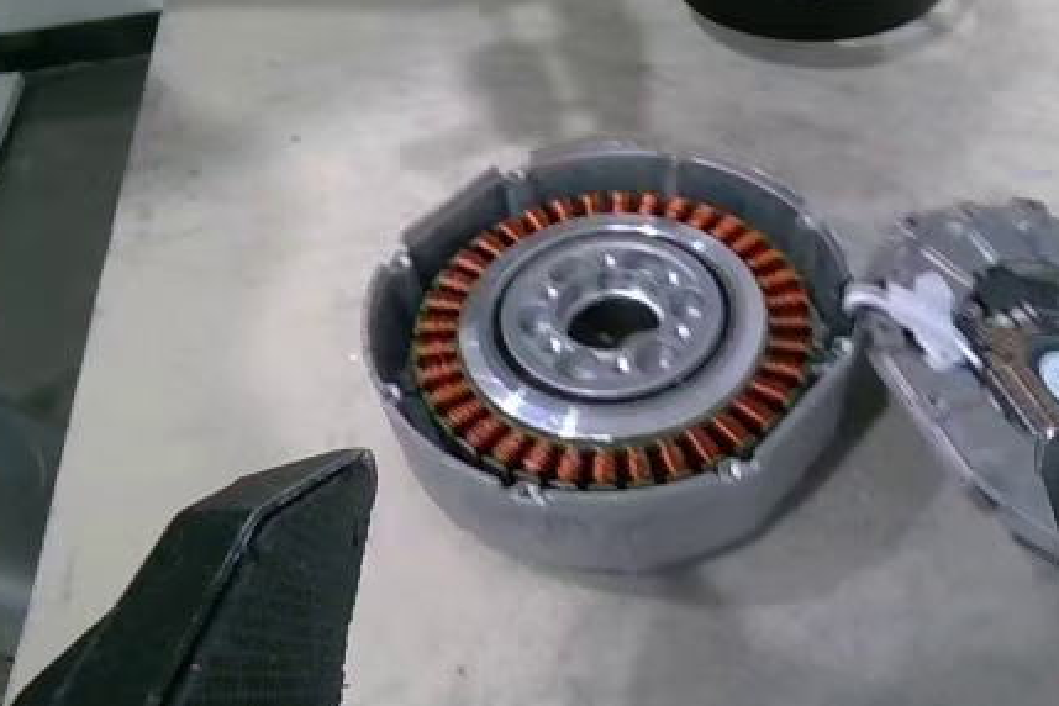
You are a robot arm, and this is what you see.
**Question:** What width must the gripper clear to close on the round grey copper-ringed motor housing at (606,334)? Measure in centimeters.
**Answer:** About 9.1 centimeters.

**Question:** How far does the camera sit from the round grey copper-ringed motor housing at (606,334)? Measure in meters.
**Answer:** About 0.199 meters.

